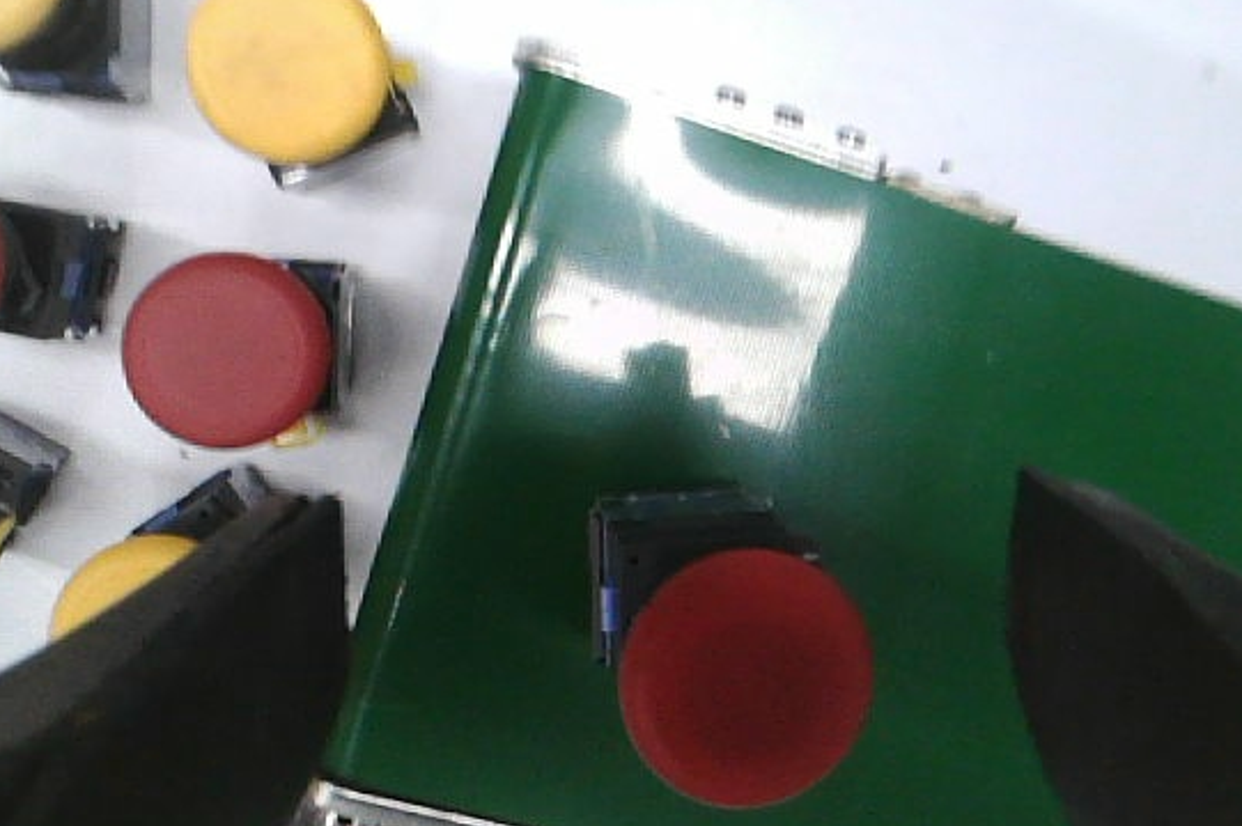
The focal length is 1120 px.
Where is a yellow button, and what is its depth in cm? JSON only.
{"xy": [290, 56], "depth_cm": 22.1}
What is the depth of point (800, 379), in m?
0.242
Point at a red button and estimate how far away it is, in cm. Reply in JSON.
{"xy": [749, 659], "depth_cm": 15.8}
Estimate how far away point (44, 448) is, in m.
0.276
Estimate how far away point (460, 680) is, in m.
0.233
